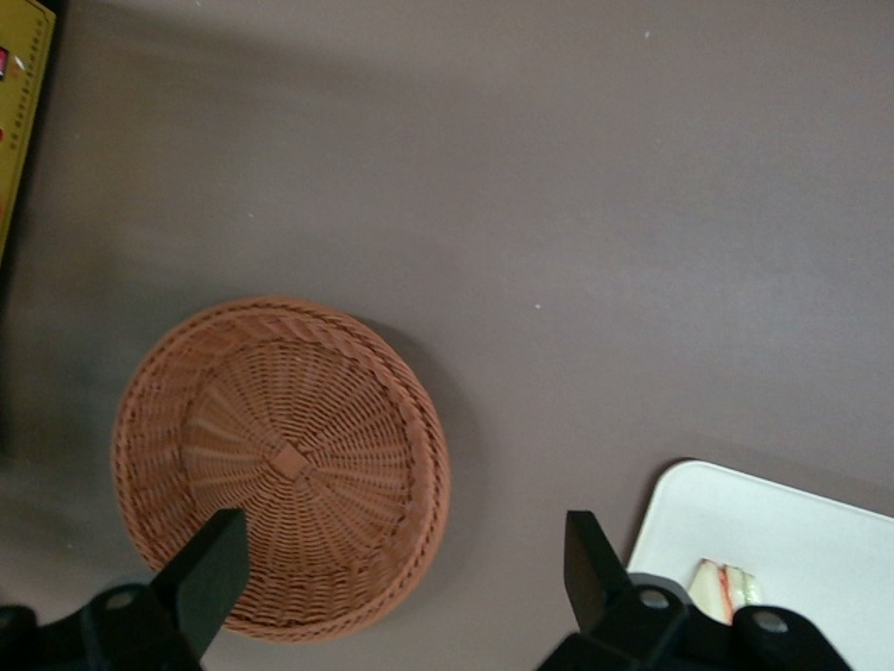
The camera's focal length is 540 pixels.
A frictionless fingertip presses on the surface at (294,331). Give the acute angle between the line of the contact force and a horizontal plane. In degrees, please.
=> 33°
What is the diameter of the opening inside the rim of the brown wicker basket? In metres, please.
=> 0.271 metres
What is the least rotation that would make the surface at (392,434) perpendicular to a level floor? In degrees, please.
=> 86°
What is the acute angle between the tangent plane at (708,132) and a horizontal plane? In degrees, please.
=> 0°
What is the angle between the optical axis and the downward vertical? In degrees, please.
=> 8°
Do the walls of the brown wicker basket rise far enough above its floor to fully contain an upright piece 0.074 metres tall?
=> no
